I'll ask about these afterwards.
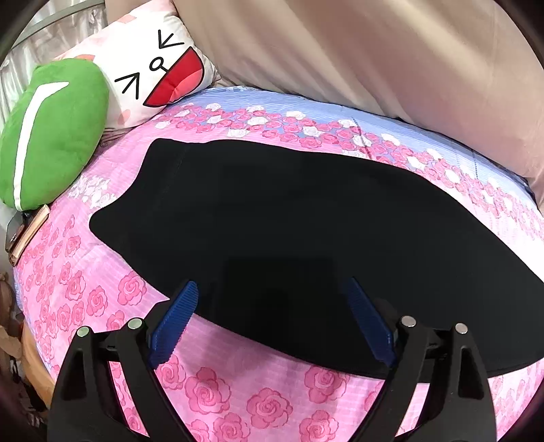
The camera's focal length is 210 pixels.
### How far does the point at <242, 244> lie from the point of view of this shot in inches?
6.9

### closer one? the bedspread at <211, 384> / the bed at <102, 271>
bedspread

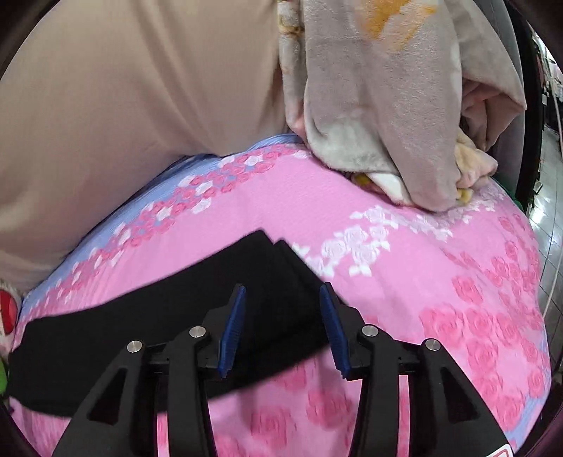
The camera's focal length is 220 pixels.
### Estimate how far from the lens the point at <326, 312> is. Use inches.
4.0

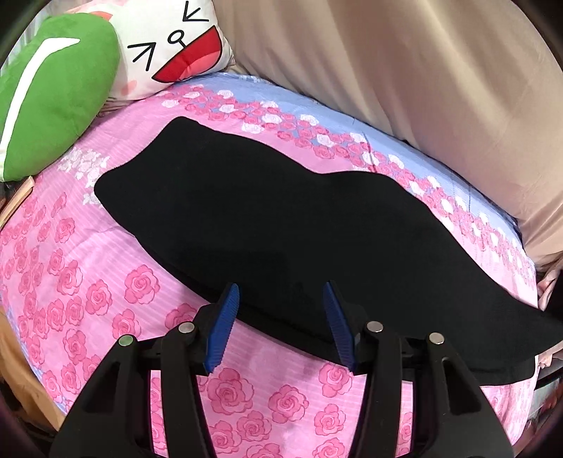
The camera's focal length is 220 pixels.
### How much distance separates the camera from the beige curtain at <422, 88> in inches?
9.9

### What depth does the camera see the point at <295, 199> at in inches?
9.0

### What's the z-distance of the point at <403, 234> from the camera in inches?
9.1

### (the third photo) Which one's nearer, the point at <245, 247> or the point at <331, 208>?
point at <245, 247>

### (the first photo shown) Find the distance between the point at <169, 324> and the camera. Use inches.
3.0

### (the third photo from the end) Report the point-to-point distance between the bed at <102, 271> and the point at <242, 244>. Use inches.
6.5

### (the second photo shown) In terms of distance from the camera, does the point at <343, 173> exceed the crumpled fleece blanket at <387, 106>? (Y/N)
Y

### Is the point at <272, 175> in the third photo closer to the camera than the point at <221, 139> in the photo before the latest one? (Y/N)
Y

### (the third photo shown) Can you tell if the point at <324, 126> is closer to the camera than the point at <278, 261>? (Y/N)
N

